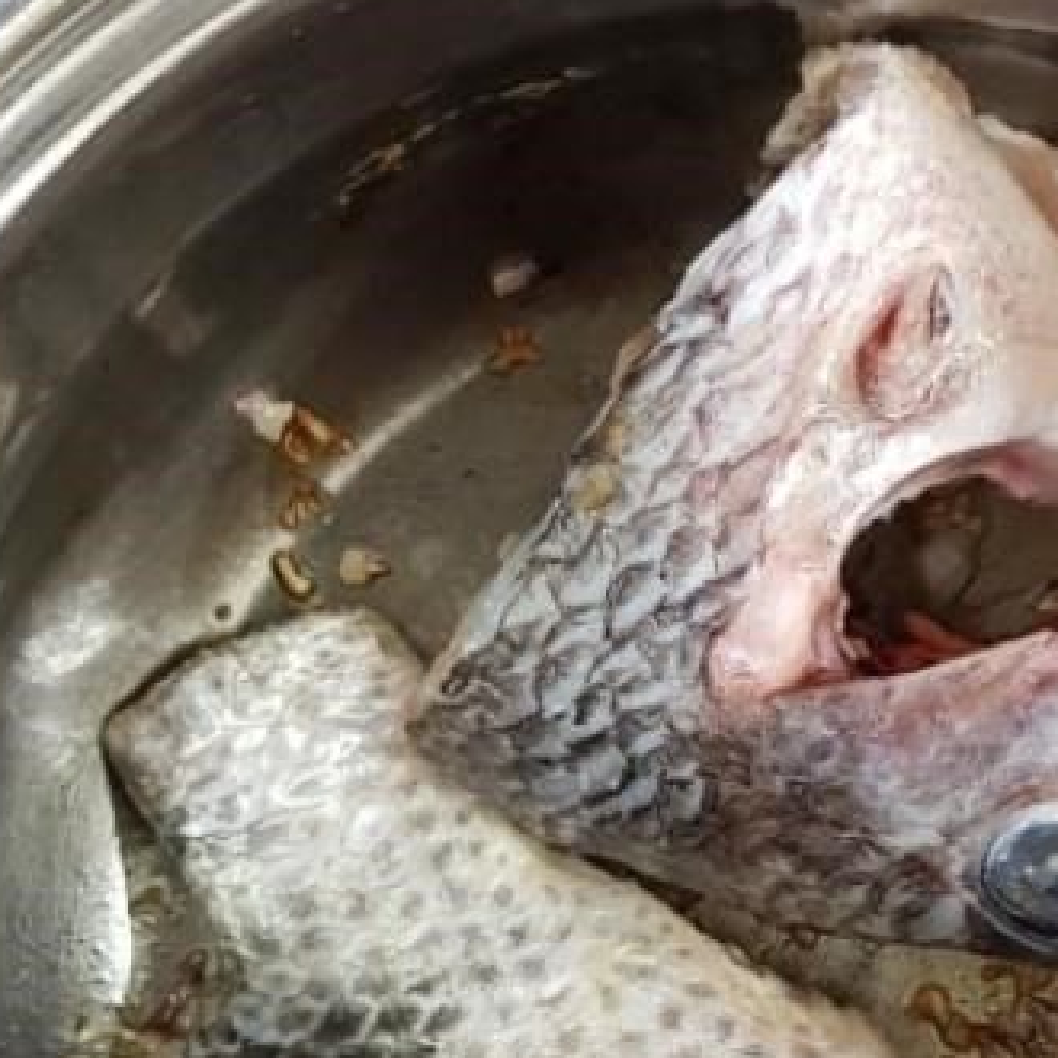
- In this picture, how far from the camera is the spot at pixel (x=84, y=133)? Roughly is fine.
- 38 cm
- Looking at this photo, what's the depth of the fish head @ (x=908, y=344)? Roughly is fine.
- 41 cm
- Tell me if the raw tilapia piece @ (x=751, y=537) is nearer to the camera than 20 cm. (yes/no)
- no
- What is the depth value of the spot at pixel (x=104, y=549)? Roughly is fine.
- 44 cm
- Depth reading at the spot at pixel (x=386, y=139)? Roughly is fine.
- 42 cm
